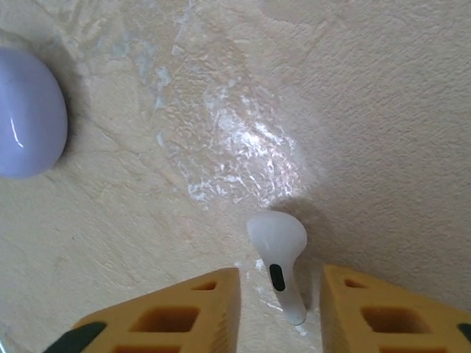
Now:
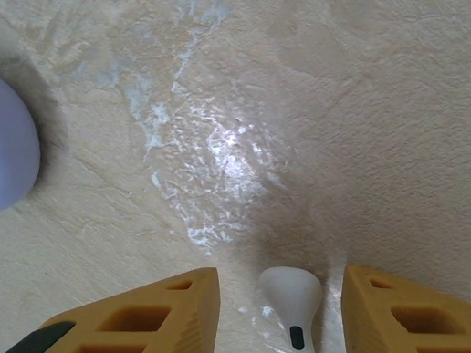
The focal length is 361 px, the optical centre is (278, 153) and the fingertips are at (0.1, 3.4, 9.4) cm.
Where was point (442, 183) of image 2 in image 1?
[417, 117]
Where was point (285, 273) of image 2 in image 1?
[271, 218]
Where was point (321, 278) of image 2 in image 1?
[307, 226]
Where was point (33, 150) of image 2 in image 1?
[62, 121]
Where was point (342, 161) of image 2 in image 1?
[322, 104]
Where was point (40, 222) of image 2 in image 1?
[68, 189]
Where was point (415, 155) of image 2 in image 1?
[390, 90]
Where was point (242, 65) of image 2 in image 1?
[230, 21]
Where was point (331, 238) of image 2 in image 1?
[316, 183]
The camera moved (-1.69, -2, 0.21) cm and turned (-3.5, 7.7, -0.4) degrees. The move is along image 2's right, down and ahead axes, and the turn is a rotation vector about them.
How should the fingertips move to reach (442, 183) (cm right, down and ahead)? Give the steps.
Same point in image 1: (417, 117)
Lens distortion: small
Corrected for the turn = (417, 117) rotated by (3.5, -7.7, 0.4) degrees = (365, 97)
Shift in y = 97 - 183 = -86 px
Pixels from centre = 97 - 153 = -56 px
Depth = (focal length * move down - pixels from centre * move ahead) / shift = (361 * (-2) - (-56) * 0.21) / (-86) = (-722 - (-11.76)) / (-86) = -710.24 / (-86) = 8.3 cm
Right of the camera = (x - centre x) * depth / focal length = (442 - 278) * 8.3 / 361 = 3.8 cm
Down from the camera = (y - centre y) * depth / focal length = (183 - 153) * 8.3 / 361 = 0.7 cm
Offset = (right, down, depth) - fingertips = (3.8, 0.7, 8.3) - (0.1, 3.4, 9.4) = (3.7, -2.7, -1.1) cm
Between the fingers? no
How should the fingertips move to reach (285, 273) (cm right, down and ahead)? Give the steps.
Same point in image 1: (271, 218)
Lens distortion: small
Corrected for the turn = (271, 218) rotated by (3.5, -7.7, 0.4) degrees = (222, 196)
Shift in y = 196 - 273 = -77 px
Pixels from centre = 196 - 153 = 43 px
Depth = (focal length * move down - pixels from centre * move ahead) / shift = (361 * (-2) - 43 * 0.21) / (-77) = (-722 - 9.03) / (-77) = -731.03 / (-77) = 9.5 cm
Right of the camera = (x - centre x) * depth / focal length = (285 - 278) * 9.5 / 361 = 0.2 cm
Down from the camera = (y - centre y) * depth / focal length = (273 - 153) * 9.5 / 361 = 3.2 cm
Offset = (right, down, depth) - fingertips = (0.2, 3.2, 9.5) - (0.1, 3.4, 9.4) = (0.1, -0.2, 0.1) cm
Between the fingers? yes
